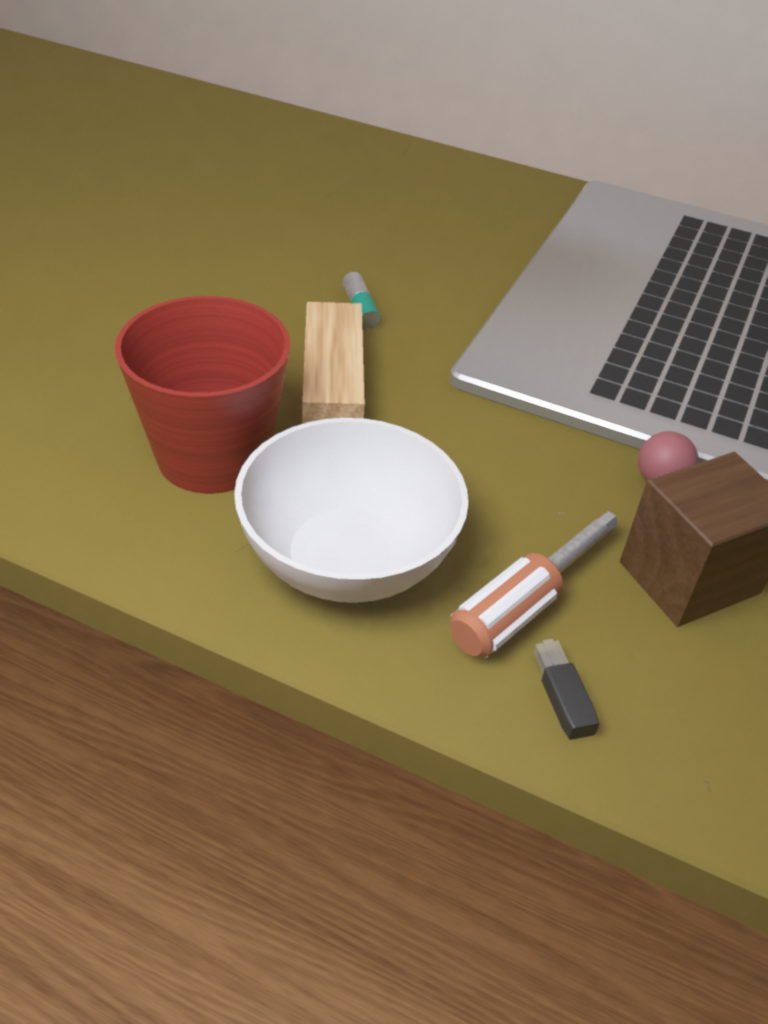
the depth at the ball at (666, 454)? approx. 54.0 centimeters
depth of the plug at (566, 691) approx. 44.3 centimeters
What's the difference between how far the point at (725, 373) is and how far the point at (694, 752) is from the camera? approx. 18.8 centimeters
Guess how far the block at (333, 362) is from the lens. approx. 58.0 centimeters
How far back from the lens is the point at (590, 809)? approx. 41.4 centimeters
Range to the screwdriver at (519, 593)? approx. 46.3 centimeters
